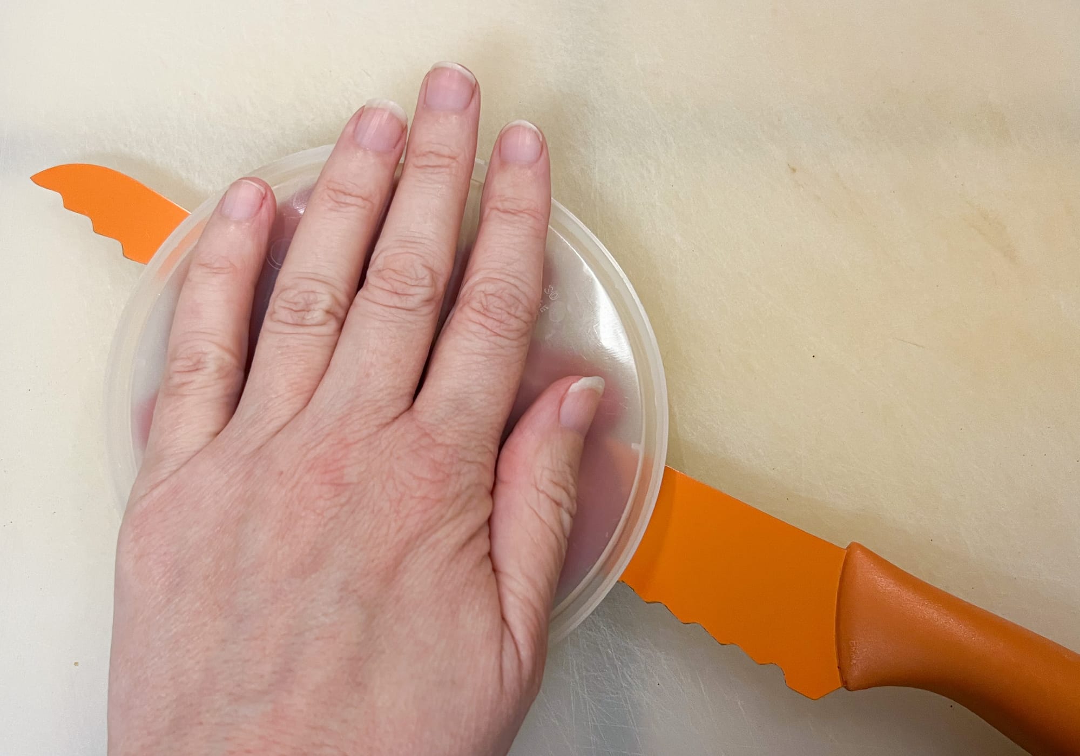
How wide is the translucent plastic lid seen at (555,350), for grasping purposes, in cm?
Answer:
11.5 centimetres, roughly.
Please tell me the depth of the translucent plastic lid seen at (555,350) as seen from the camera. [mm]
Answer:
The depth is 178 millimetres.
